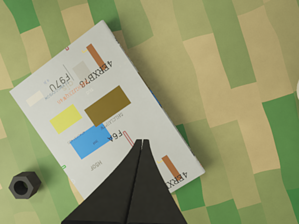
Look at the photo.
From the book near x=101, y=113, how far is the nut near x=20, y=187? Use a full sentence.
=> The book near x=101, y=113 and the nut near x=20, y=187 are 13.1 centimetres apart.
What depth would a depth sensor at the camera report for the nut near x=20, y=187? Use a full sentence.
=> The depth of the nut near x=20, y=187 is 21.1 centimetres.
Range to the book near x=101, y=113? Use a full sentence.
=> Looking through the camera, the book near x=101, y=113 is about 19.0 centimetres away.
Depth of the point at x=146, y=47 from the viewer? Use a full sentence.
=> Along the camera's viewing axis, the point at x=146, y=47 is 19.0 centimetres out.
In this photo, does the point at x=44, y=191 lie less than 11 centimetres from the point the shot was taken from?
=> No.
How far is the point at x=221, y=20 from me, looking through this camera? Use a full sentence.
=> The z-distance from the camera to the point at x=221, y=20 is 18.2 centimetres.
